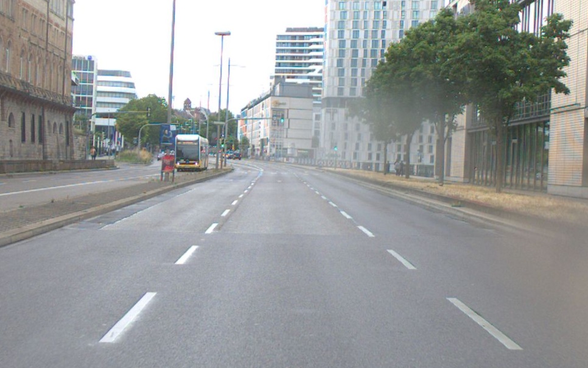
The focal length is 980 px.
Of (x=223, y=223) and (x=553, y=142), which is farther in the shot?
(x=553, y=142)

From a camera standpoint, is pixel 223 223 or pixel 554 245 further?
pixel 223 223

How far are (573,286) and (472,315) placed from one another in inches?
124

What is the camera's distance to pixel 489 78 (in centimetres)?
4303

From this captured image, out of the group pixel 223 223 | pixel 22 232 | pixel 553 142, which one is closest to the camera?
pixel 22 232

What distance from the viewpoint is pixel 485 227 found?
76.0 ft

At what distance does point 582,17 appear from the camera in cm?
4861

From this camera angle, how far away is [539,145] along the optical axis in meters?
58.1

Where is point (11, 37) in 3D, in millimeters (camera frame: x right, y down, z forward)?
(-21121, -10435, 73333)

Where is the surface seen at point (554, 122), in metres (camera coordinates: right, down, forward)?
(14.03, -3.18, 52.98)

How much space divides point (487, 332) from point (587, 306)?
7.38 ft

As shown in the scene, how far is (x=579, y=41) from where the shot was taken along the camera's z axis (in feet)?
160

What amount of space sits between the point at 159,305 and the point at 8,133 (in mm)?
65999

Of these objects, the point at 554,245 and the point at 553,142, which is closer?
the point at 554,245

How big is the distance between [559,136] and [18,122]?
4237cm

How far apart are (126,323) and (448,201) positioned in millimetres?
23641

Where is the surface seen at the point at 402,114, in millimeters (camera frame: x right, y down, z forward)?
(8057, -4925, 72639)

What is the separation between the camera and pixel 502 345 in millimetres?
8269

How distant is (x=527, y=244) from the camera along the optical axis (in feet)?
61.2

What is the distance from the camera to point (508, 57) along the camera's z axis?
1640 inches

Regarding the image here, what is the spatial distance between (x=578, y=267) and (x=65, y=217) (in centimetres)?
1159

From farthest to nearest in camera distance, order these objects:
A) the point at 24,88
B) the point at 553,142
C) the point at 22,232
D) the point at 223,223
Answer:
1. the point at 24,88
2. the point at 553,142
3. the point at 223,223
4. the point at 22,232

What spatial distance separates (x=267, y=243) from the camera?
17926 mm
